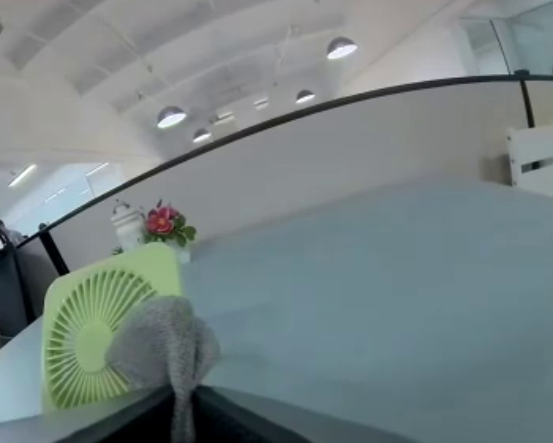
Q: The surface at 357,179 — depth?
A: The surface at 357,179 sits about 0.676 m away.
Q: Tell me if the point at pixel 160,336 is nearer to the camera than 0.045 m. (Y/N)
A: N
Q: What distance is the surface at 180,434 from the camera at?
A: It's about 0.070 m away.
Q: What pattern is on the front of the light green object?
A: It has thin slats radiating out from a plain round centre.
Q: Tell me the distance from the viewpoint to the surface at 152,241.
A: It's roughly 0.474 m from the lens.
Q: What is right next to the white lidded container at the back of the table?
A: A small potted plant with a reddish-pink flower is next to it.
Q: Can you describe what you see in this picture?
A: Your gripper is holding a grey cloth in front of a light green fan-like object on a pale blue surface, with a flower pot and a white container behind it and round lamps hanging from the ceiling.
